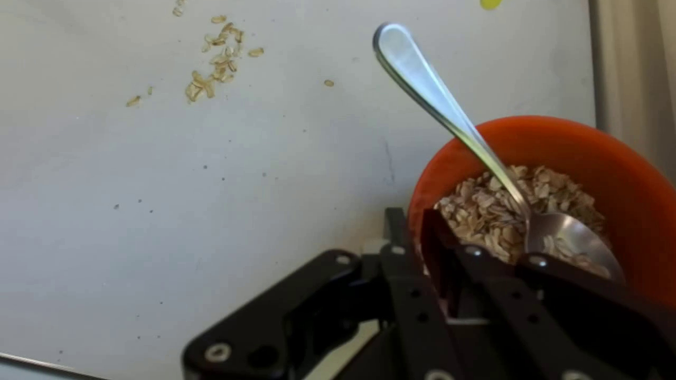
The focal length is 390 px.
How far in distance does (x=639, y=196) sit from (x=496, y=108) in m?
0.094

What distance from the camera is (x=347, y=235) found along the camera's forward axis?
21.7cm

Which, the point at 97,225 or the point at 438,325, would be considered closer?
the point at 438,325

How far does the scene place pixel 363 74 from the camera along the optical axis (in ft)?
0.820

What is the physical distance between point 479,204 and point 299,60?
0.147 m

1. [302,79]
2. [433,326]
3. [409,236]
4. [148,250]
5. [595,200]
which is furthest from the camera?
[302,79]

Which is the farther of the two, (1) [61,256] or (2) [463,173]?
(1) [61,256]

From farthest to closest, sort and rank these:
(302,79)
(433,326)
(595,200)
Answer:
(302,79) > (595,200) > (433,326)

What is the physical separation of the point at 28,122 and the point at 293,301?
256 millimetres

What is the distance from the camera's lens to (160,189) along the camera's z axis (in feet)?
0.763

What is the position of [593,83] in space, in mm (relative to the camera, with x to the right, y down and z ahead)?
(157, -67, 242)

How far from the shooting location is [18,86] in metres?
0.263

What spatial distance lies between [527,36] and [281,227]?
7.96 inches

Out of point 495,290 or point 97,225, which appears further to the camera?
point 97,225

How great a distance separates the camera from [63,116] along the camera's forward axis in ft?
0.829

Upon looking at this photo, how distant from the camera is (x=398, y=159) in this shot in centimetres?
23.0

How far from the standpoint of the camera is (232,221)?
224mm

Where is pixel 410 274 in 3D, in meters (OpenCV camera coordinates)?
(0.019, 0.023, 0.107)

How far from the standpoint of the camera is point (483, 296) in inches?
3.94

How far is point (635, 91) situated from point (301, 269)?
24.2 cm

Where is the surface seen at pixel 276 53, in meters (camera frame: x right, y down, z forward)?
(-0.043, -0.092, 0.259)

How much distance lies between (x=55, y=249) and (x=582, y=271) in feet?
0.861

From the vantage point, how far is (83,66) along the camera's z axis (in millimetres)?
265
